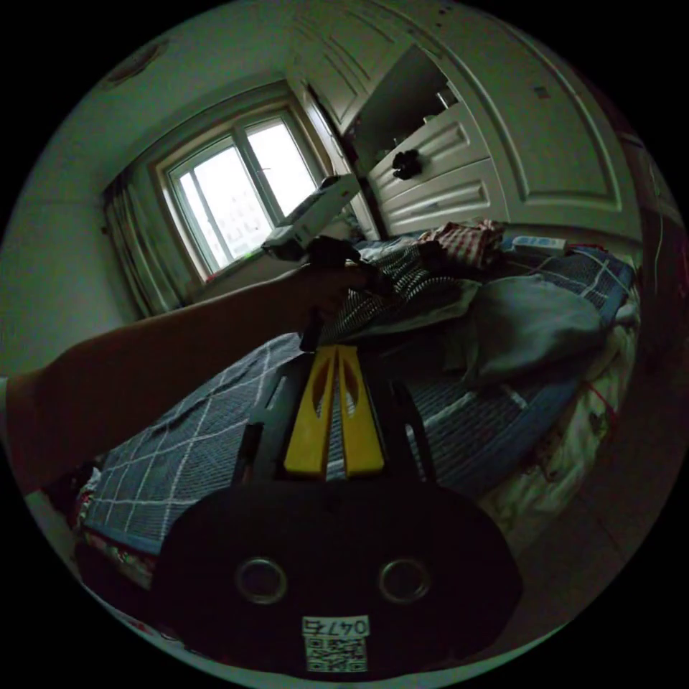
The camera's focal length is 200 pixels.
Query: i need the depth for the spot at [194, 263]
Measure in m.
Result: ~2.283 m.
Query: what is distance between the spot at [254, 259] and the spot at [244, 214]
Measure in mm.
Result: ~888 mm.
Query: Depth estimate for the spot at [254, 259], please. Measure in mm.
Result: ~2479 mm.
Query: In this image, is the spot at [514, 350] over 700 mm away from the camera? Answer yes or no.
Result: No.
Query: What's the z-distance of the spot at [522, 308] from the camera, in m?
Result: ~0.365 m.
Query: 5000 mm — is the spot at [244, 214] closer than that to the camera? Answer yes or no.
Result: Yes.
